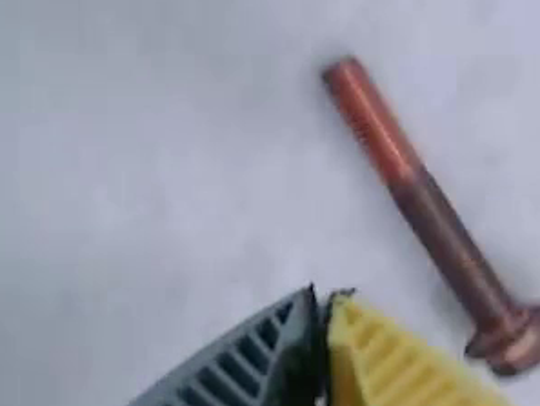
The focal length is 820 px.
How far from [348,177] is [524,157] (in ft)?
0.126

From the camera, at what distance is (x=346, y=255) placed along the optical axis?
17.9 cm

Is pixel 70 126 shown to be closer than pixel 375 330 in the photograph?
No

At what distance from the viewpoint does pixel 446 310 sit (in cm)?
17.8

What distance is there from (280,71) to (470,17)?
0.042 meters

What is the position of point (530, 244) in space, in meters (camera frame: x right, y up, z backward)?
(0.056, -0.009, -0.174)

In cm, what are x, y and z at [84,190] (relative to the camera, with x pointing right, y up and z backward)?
(-4.0, 0.3, -18.3)

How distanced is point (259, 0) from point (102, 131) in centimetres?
4.4

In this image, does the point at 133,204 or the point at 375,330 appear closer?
the point at 375,330

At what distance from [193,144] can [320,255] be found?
36 millimetres

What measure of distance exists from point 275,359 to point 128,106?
0.086 metres

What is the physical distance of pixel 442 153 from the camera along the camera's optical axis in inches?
6.84

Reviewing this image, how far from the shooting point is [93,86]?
180 mm

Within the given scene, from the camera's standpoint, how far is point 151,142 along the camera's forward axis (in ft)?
0.592

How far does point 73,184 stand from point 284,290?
5.1 cm

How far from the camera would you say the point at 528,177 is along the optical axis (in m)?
0.172

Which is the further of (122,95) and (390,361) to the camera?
(122,95)

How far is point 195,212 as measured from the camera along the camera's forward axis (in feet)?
0.595

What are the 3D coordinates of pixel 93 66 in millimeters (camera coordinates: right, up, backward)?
(-37, 29, -179)

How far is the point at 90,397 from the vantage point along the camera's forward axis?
0.190 metres

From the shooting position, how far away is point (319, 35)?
173 mm
